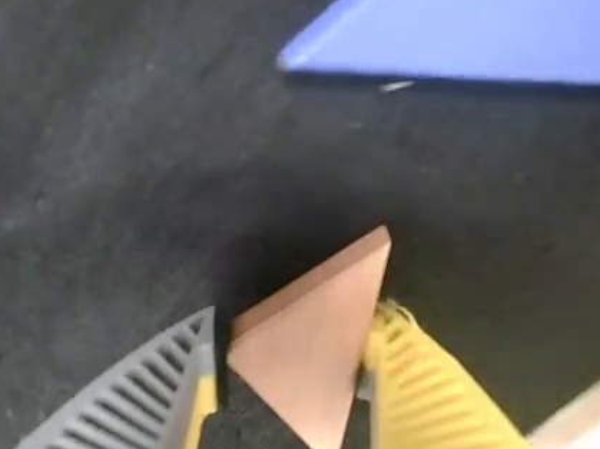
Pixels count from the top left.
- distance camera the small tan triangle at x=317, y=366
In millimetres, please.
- about 116 millimetres
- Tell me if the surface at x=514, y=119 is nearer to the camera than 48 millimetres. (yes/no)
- no
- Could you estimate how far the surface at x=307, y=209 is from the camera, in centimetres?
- about 11.6 centimetres
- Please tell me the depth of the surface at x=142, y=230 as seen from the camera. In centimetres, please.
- about 11.7 centimetres
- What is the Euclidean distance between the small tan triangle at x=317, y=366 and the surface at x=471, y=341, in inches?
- about 1.4 inches
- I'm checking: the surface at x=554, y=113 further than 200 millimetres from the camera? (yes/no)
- no
